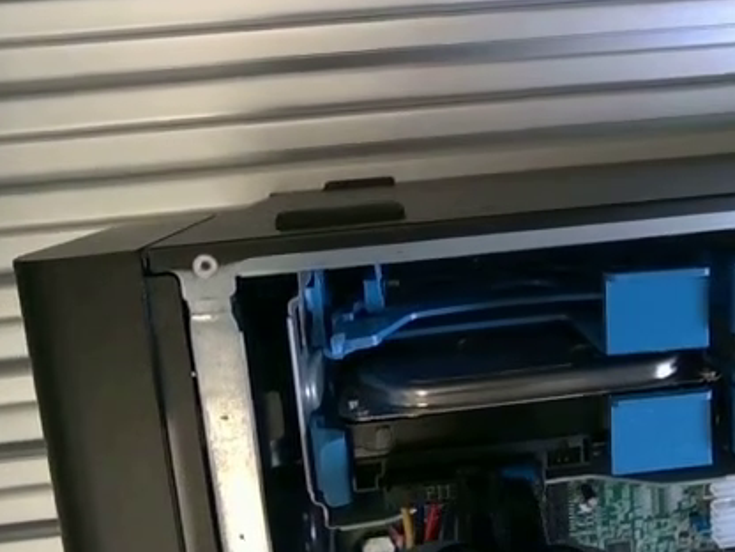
Query: how far past point [234, 234] is point [96, 23], depth-wise
Result: 15.1 centimetres
Query: Of point [317, 75] and point [446, 443], which has the smaller depth?
Result: point [446, 443]
Query: Say the depth of point [308, 460].
Result: 17.3 centimetres
Query: Could you work out the distance between point [234, 234] and point [446, 443]?
Result: 7.5 centimetres
Query: I'd like the distance from the camera to point [89, 356].
Result: 15.7 centimetres
